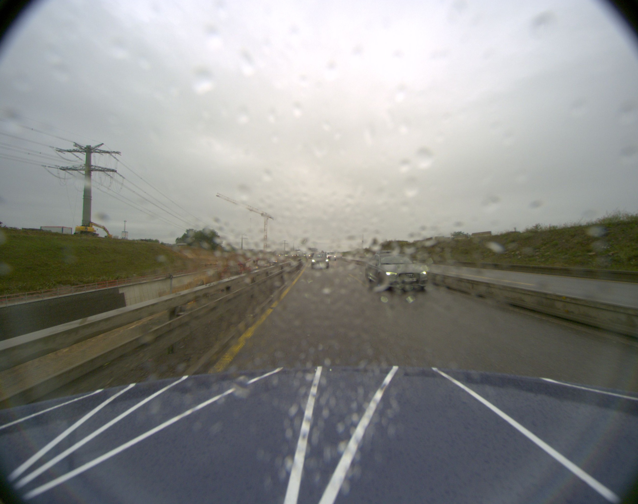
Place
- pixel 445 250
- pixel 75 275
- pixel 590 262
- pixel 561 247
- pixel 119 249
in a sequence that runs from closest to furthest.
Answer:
pixel 590 262 < pixel 561 247 < pixel 445 250 < pixel 75 275 < pixel 119 249

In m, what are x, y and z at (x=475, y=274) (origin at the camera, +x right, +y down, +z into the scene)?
(9.73, 1.28, 14.07)

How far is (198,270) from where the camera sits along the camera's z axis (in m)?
77.1

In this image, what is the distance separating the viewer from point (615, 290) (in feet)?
26.7

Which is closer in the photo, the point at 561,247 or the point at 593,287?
the point at 593,287

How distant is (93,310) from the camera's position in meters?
37.7

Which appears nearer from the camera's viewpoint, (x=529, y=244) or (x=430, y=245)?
(x=529, y=244)

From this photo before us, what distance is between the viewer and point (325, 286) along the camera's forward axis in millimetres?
10881

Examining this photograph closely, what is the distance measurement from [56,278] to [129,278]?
972 cm

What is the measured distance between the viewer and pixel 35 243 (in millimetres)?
41148

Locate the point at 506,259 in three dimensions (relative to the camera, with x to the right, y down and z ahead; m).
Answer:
(17.56, 0.47, 21.14)

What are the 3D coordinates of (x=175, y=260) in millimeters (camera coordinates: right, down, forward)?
(-46052, 1971, 71220)

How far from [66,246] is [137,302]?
17.4 meters

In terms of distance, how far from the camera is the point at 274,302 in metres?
7.64

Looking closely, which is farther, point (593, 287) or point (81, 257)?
point (81, 257)

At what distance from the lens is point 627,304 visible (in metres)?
6.19

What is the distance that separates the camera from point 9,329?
2764cm

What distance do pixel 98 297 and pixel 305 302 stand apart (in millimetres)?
49643

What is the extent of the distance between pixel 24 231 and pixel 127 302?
25.9 meters

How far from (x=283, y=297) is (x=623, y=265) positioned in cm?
2124

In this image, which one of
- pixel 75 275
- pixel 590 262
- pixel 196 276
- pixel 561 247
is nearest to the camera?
pixel 590 262

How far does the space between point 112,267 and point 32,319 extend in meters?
21.0

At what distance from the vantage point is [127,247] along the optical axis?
60420mm
